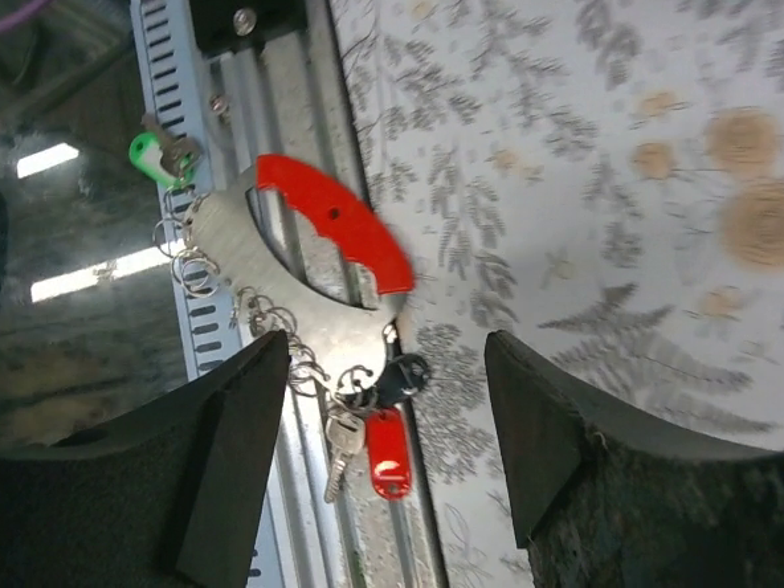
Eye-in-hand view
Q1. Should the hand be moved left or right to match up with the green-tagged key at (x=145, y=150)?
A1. Left

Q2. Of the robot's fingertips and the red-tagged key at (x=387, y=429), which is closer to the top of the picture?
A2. The robot's fingertips

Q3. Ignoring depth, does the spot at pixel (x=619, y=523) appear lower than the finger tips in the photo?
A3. Yes

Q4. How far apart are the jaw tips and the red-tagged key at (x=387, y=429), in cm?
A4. 14 centimetres

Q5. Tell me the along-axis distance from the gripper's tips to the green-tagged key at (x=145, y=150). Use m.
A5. 0.18 metres

